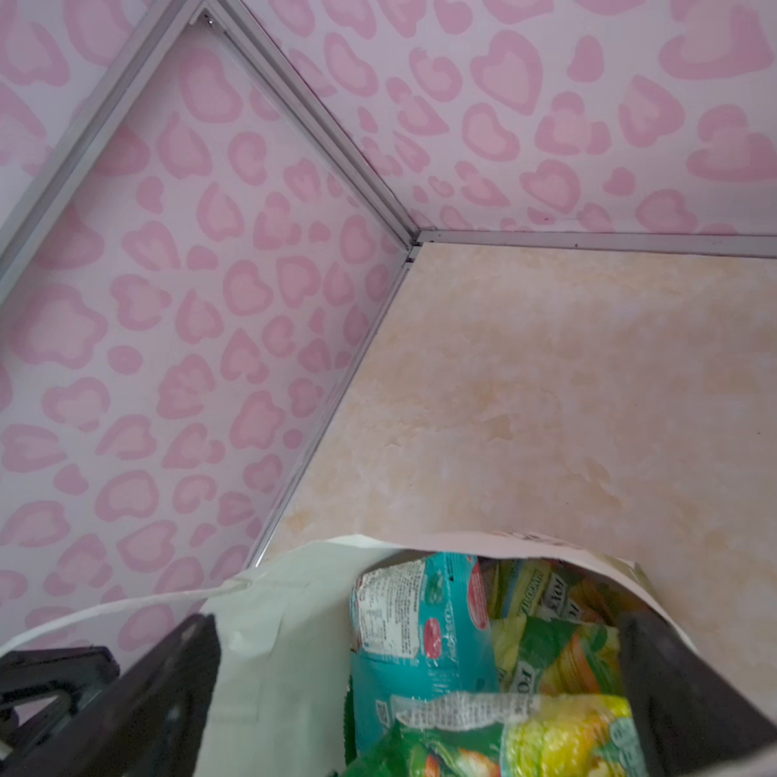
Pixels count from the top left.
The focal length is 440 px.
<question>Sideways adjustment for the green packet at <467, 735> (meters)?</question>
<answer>That's 0.022 meters to the right.</answer>
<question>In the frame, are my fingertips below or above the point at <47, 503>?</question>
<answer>In the frame, the fingertips are below the point at <47, 503>.</answer>
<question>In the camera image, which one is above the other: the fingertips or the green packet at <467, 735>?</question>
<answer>In the camera image, the fingertips are above the green packet at <467, 735>.</answer>
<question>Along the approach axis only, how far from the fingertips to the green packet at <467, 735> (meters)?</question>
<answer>About 0.030 meters.</answer>
